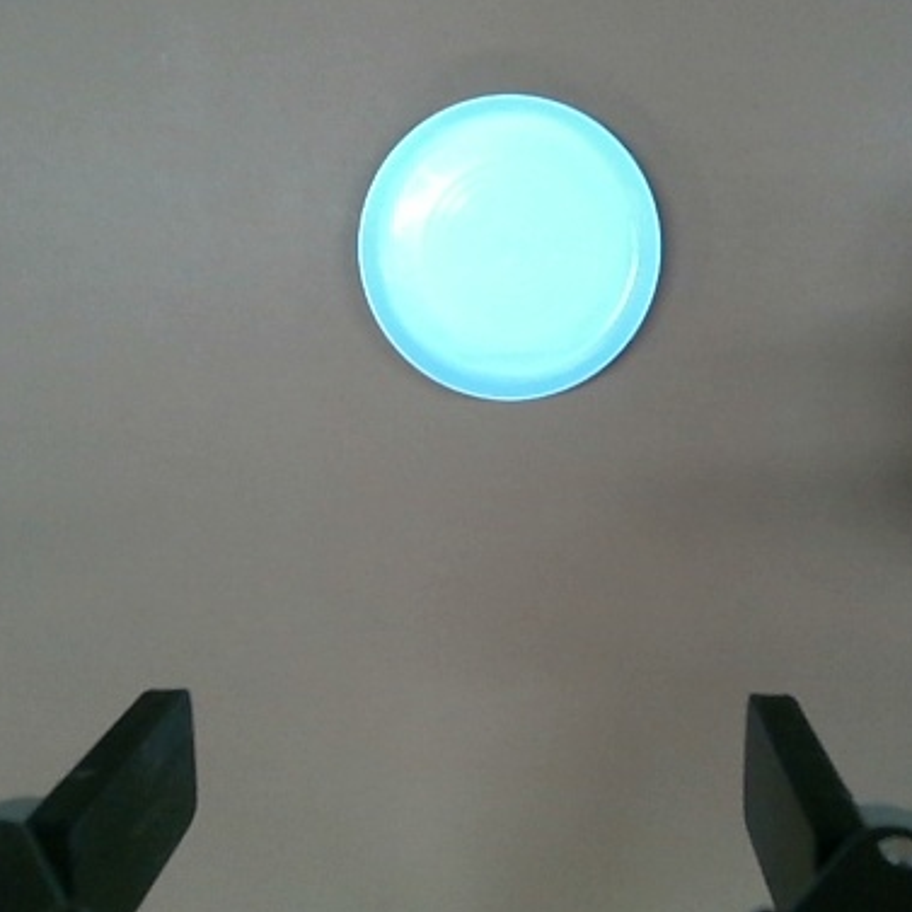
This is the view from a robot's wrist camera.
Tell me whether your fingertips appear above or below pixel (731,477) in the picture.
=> In the picture, the fingertips are below pixel (731,477).
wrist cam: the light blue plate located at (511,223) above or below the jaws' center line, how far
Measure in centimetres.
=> Nudge it 13.0 centimetres up.
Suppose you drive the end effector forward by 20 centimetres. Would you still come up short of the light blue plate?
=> Yes.
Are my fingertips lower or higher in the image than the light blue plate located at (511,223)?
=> In the image, the fingertips appear lower than the light blue plate located at (511,223).
